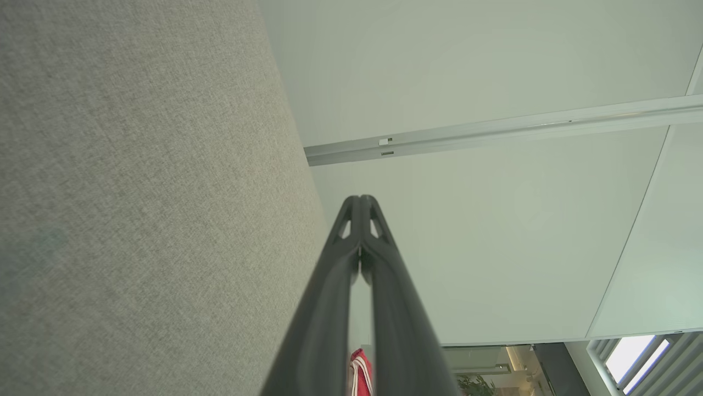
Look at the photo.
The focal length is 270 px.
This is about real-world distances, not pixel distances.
Between the spot at (650, 68) and the spot at (173, 322), how far is it? Use a full sentence.
Answer: The segment joining the spot at (173, 322) and the spot at (650, 68) has a length of 901 mm.
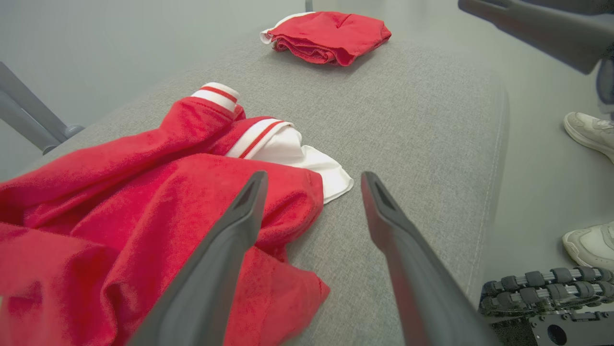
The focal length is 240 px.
Between the spot at (566, 234) and the spot at (392, 236), how far is it? Use a full sentence.
Answer: The segment joining the spot at (392, 236) and the spot at (566, 234) has a length of 765 mm.
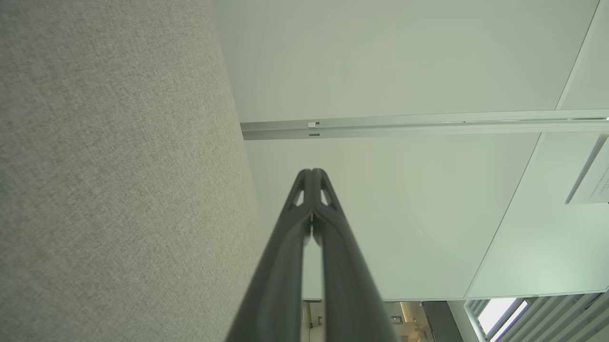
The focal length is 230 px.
Between the spot at (432, 106) and the spot at (561, 237), how far is it? Use a full sentence.
Answer: The segment joining the spot at (561, 237) and the spot at (432, 106) has a length of 858 mm.
